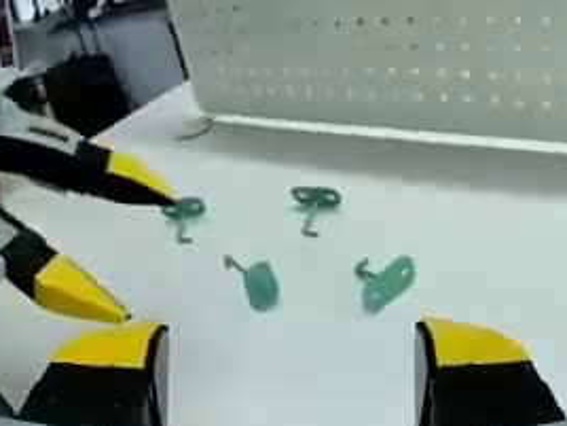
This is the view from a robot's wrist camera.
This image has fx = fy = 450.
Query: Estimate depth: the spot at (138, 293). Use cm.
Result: 34.9 centimeters or so.
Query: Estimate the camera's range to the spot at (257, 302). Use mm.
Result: The depth is 312 millimeters.
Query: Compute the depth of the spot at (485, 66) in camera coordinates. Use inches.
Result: It's roughly 14.1 inches from the lens.
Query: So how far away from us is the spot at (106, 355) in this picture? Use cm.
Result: It's about 9.4 centimeters away.
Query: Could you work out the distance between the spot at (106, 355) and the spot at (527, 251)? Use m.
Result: It's about 0.287 meters.
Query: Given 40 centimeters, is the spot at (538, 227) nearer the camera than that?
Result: Yep
